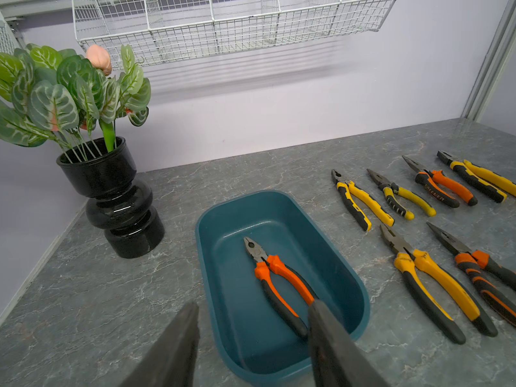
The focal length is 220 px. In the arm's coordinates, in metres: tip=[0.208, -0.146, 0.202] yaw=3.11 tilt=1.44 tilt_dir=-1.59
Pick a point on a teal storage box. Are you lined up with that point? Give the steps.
Teal storage box: pixel (263, 352)
Where the gripper would land if lowered vertically: below the image
Gap right in the image ≈ 0.000 m
Gap up in the image ≈ 0.059 m
Image right, in the arm's axes = (cos(yaw), sin(yaw)) = (cos(3.11), sin(3.11)) = (-1.000, 0.032)
Image up, in the arm's axes = (-sin(yaw), cos(yaw)) = (-0.032, -1.000)
Move = gap right × image right + gap up × image up = 0.000 × (-1.000, 0.032) + 0.059 × (-0.032, -1.000) = (-0.002, -0.059) m
Target = tip + move = (0.208, -0.146) + (-0.002, -0.059) = (0.206, -0.205) m
Distance to move = √((-0.002)² + (-0.059)²) = 0.059 m
Lined up (within 0.02 m)? 0.059 ≥ 0.02, so no
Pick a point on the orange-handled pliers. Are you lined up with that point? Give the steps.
Orange-handled pliers: pixel (268, 262)
Where the gripper would land if lowered vertically: below the image
Gap right in the image ≈ 0.014 m
Gap up in the image ≈ 0.163 m
Image right, in the arm's axes = (cos(yaw), sin(yaw)) = (cos(3.11), sin(3.11)) = (-1.000, 0.032)
Image up, in the arm's axes = (-sin(yaw), cos(yaw)) = (-0.032, -1.000)
Move = gap right × image right + gap up × image up = 0.014 × (-1.000, 0.032) + 0.163 × (-0.032, -1.000) = (-0.019, -0.163) m
Target = tip + move = (0.208, -0.146) + (-0.019, -0.163) = (0.189, -0.309) m
Distance to move = √((-0.019)² + (-0.163)²) = 0.164 m
Lined up (within 0.02 m)? 0.164 ≥ 0.02, so no
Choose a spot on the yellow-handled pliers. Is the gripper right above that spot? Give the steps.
Yellow-handled pliers: pixel (347, 188)
Where the gripper would land if lowered vertically: below the image
Gap right in the image ≈ 0.188 m
Gap up in the image ≈ 0.320 m
Image right, in the arm's axes = (cos(yaw), sin(yaw)) = (cos(3.11), sin(3.11)) = (-1.000, 0.032)
Image up, in the arm's axes = (-sin(yaw), cos(yaw)) = (-0.032, -1.000)
Move = gap right × image right + gap up × image up = 0.188 × (-1.000, 0.032) + 0.320 × (-0.032, -1.000) = (-0.198, -0.314) m
Target = tip + move = (0.208, -0.146) + (-0.198, -0.314) = (0.010, -0.460) m
Distance to move = √((-0.198)² + (-0.314)²) = 0.371 m
Lined up (within 0.02 m)? 0.371 ≥ 0.02, so no
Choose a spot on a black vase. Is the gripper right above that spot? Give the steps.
Black vase: pixel (122, 213)
Where the gripper would land if lowered vertically: below the image
Gap right in the image ≈ -0.213 m
Gap up in the image ≈ 0.217 m
Image right, in the arm's axes = (cos(yaw), sin(yaw)) = (cos(3.11), sin(3.11)) = (-1.000, 0.032)
Image up, in the arm's axes = (-sin(yaw), cos(yaw)) = (-0.032, -1.000)
Move = gap right × image right + gap up × image up = -0.213 × (-1.000, 0.032) + 0.217 × (-0.032, -1.000) = (0.206, -0.224) m
Target = tip + move = (0.208, -0.146) + (0.206, -0.224) = (0.414, -0.370) m
Distance to move = √(0.206² + (-0.224)²) = 0.304 m
Lined up (within 0.02 m)? 0.304 ≥ 0.02, so no
